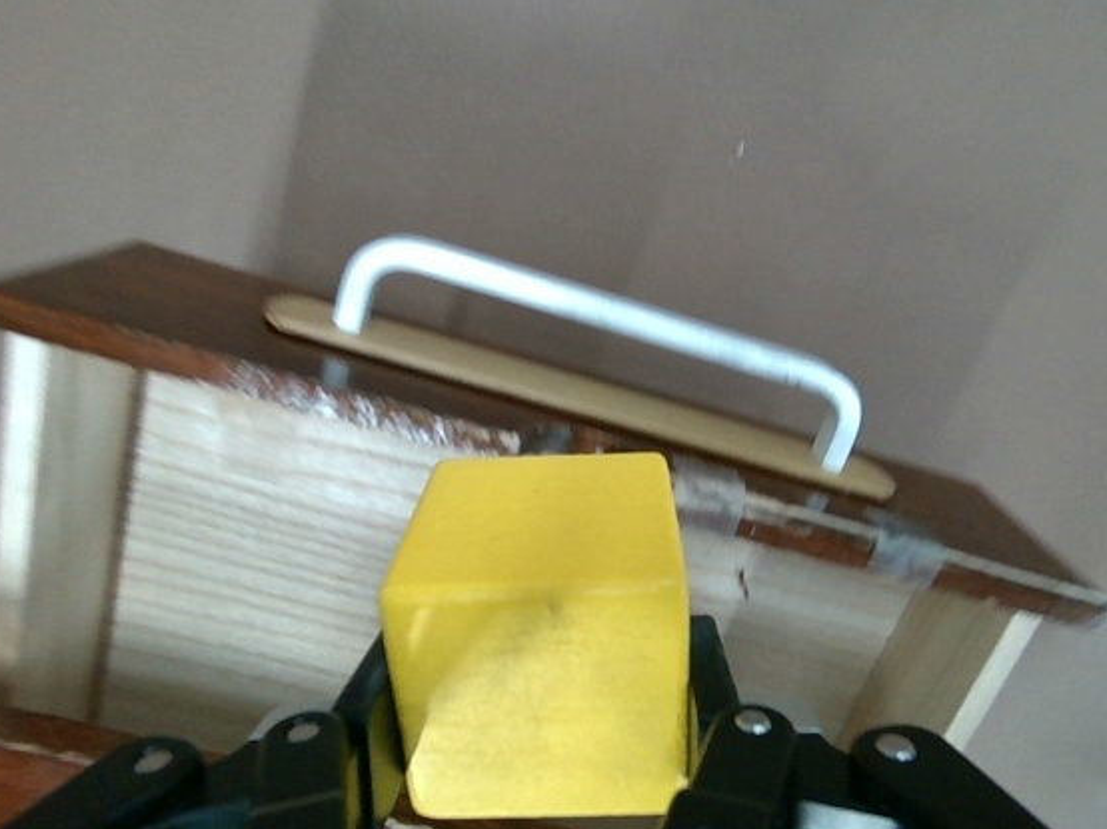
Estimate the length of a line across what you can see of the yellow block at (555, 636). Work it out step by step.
Real size: about 4.8 cm
Opposite edges: (387, 639), (690, 634)
Size in the image = sqrt((690 - 387)^2 + (639 - 634)^2) = 303 px
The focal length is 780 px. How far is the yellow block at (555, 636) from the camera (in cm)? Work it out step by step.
Depth = focal length * real size / size in the image = 780 * 4.8 / 303 = 12.4 cm
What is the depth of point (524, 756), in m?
0.126
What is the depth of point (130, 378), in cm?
25.4
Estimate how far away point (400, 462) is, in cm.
27.7
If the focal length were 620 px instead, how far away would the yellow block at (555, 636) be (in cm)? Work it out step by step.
Depth = focal length * real size / size in the image = 620 * 4.8 / 303 = 9.8 cm
